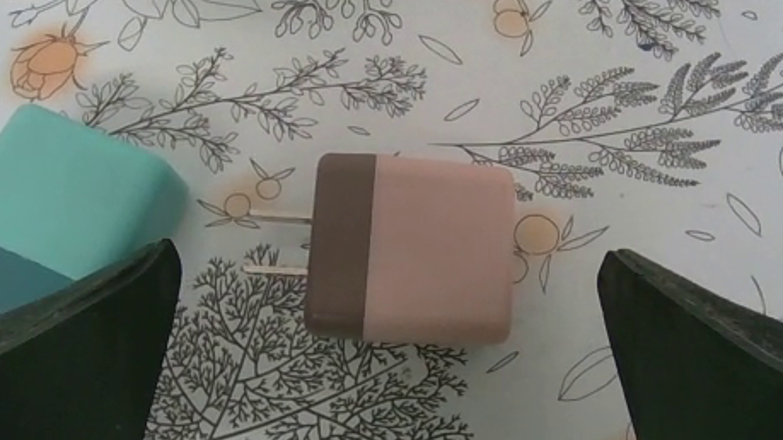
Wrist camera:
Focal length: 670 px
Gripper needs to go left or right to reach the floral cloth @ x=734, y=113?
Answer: Should be right.
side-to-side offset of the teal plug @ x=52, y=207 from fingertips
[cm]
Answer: Roughly 7 centimeters left.
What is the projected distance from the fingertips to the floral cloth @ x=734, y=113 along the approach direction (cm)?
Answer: Approximately 5 centimeters.
